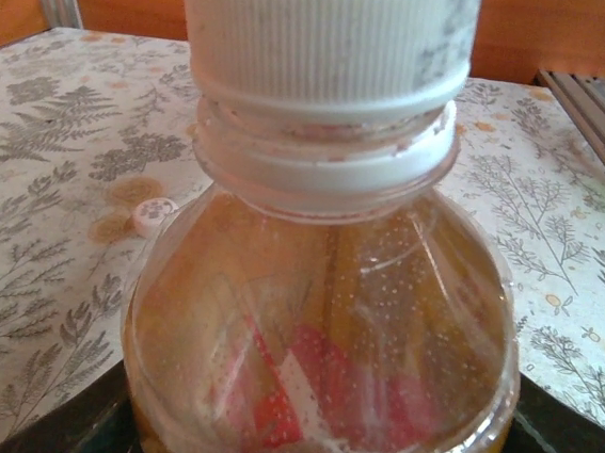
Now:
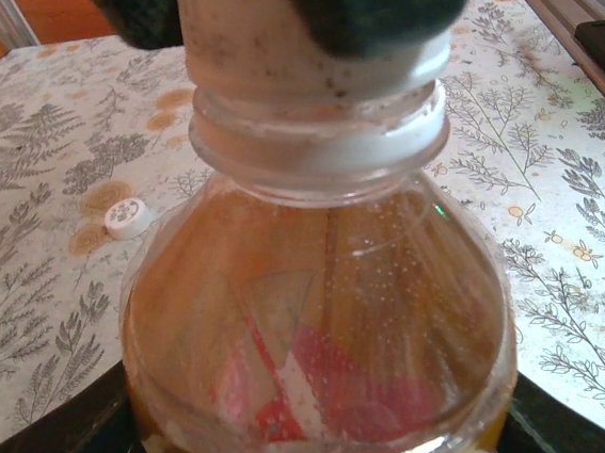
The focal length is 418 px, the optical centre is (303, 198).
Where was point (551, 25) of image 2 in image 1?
[585, 132]
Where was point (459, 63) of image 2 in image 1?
[498, 146]
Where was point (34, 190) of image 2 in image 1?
[59, 166]
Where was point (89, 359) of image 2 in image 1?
[94, 357]
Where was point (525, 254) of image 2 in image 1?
[563, 345]
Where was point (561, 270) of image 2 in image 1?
[599, 369]
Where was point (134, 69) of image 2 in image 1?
[179, 75]
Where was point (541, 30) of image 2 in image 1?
[576, 134]
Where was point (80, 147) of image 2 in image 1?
[113, 135]
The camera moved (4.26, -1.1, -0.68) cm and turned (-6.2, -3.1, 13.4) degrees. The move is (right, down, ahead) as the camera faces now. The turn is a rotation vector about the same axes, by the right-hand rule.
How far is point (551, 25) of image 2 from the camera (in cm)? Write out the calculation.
Same point in image 1: (585, 132)
Lens distortion: small
With the camera's turn undone = (585, 132) rotated by (6.2, 3.1, -13.4) degrees = (599, 10)
Disparity in x = 599 - 551 = 48 px
Pixels from centre = 599 - 303 = 296 px
Depth = (focal length * move right - pixels from centre * move ahead) / disparity = (418 * 4.26 - 296 * (-0.68)) / 48 = (1780.68 - (-201.28)) / 48 = 1981.96 / 48 = 41.3 cm
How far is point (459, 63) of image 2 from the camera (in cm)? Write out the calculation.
Same point in image 1: (498, 146)
Lens distortion: small
With the camera's turn undone = (498, 146) rotated by (6.2, 3.1, -13.4) degrees = (508, 48)
Disparity in x = 508 - 459 = 49 px
Pixels from centre = 508 - 303 = 205 px
Depth = (focal length * move right - pixels from centre * move ahead) / disparity = (418 * 4.26 - 205 * (-0.68)) / 49 = (1780.68 - (-139.4)) / 49 = 1920.08 / 49 = 39.2 cm
